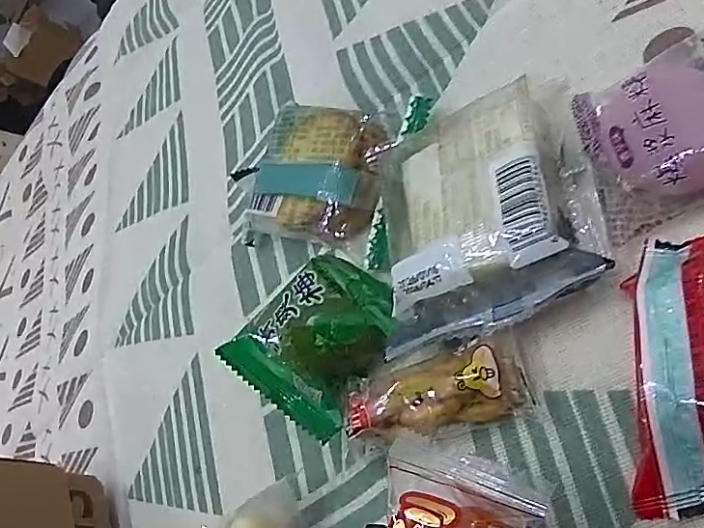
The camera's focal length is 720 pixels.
Prompt: To get the small packet located at [701, 450] sliding toward the green bar packet located at [321, 332], which side of it do I hit, right or left, camera view?
Response: Right

Prompt: A curtain drawn across the picture starting from the right side would cover which first, the green bar packet located at [321, 332] or the small packet located at [701, 450]?
Response: The small packet

